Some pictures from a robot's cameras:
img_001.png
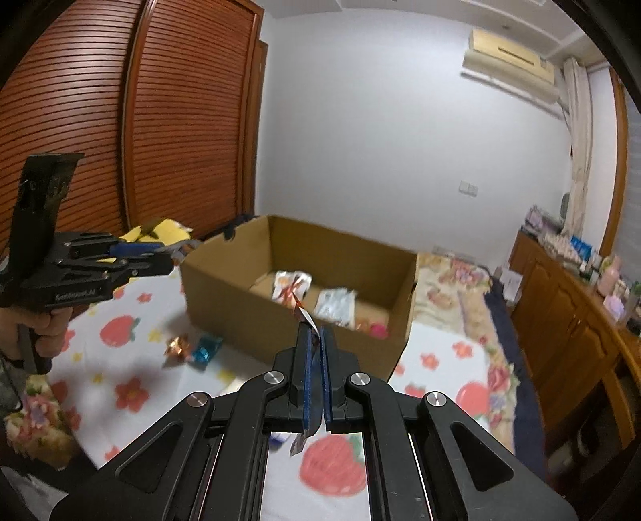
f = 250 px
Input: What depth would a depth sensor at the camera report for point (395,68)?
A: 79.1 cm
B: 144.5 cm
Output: B
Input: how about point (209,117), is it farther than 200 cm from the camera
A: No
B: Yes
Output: A
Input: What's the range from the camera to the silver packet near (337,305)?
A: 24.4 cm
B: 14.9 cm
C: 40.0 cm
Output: C
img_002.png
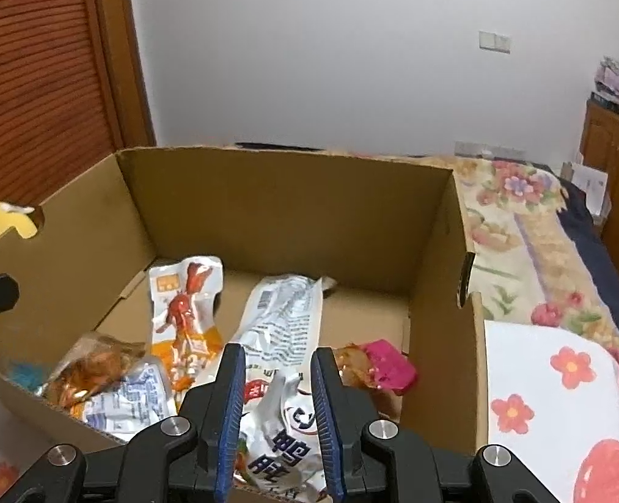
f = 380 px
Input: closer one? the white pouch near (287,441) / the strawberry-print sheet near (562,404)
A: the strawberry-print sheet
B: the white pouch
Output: B
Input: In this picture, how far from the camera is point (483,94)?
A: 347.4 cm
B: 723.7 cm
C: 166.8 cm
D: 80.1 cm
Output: C
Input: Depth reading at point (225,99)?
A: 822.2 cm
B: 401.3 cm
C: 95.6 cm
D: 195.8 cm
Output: D
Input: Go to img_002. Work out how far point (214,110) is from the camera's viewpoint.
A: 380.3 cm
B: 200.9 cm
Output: B
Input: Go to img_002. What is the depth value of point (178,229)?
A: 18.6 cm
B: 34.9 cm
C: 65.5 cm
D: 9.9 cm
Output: B
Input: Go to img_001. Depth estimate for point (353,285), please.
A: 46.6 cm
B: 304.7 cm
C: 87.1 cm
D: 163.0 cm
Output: A
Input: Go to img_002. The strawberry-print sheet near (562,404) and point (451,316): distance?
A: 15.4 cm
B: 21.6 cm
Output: A
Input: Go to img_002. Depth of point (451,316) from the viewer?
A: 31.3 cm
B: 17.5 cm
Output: B
